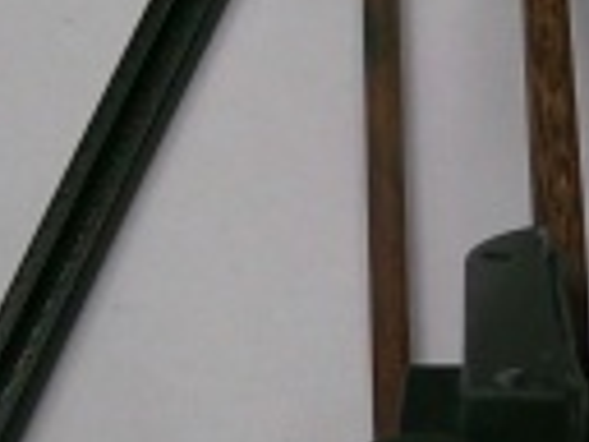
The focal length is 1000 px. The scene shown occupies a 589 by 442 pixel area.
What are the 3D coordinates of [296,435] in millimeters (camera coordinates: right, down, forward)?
(1, 31, 145)

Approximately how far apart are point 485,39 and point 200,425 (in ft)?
0.260

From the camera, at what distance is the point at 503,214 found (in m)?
0.154

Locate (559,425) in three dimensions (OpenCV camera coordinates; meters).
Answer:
(0.020, 0.015, 0.072)

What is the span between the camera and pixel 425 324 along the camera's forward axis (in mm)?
148

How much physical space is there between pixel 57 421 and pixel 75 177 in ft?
0.135

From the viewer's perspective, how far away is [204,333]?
156 millimetres

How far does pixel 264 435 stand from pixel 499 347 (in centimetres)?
7.4

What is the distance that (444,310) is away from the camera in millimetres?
148

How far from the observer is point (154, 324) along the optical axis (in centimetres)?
16.0

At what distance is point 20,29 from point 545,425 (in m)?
0.150

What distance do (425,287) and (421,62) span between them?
0.043 metres

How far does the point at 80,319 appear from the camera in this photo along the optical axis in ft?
0.536

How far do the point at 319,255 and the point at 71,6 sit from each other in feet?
0.242

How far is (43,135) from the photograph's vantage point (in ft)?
0.598

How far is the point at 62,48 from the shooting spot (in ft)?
0.627

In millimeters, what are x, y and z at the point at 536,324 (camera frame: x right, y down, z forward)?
(20, 9, 81)

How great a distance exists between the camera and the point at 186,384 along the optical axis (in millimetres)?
153
